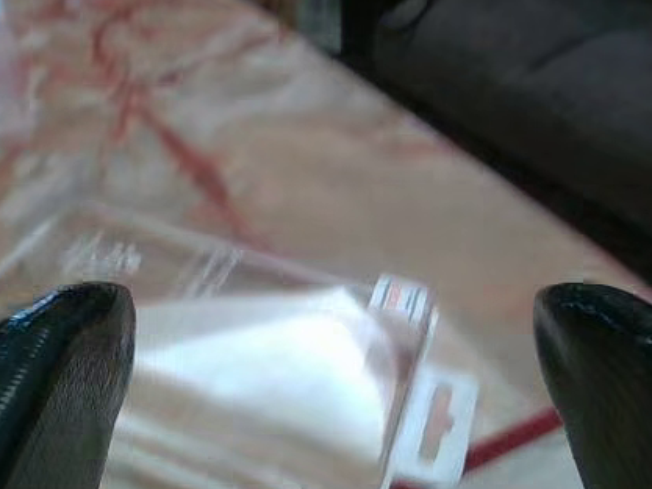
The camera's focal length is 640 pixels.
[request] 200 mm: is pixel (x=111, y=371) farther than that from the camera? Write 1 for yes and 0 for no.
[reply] 0
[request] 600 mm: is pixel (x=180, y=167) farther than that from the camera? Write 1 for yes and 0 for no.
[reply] 0
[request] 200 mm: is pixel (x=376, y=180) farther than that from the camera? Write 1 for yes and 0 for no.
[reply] 1
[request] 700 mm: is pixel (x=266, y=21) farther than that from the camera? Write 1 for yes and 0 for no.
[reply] 0
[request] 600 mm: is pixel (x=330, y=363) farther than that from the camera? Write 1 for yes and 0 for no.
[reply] 0
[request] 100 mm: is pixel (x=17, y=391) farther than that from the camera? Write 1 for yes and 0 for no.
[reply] 0
